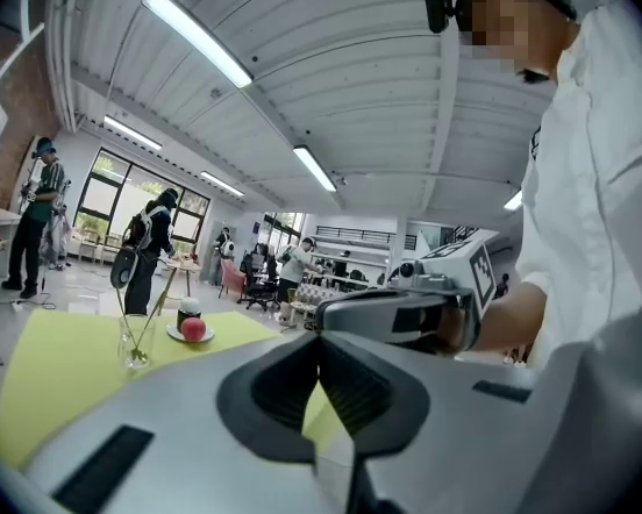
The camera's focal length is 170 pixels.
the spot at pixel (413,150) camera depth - 1.90 meters
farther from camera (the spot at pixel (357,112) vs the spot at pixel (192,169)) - the spot at pixel (192,169)
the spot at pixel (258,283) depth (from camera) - 3.36 meters
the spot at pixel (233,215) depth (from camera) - 4.54 meters
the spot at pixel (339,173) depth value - 2.75 meters
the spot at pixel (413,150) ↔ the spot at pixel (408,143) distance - 0.15 meters
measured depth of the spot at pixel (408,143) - 1.80 meters
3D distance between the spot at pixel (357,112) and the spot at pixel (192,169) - 3.94 meters
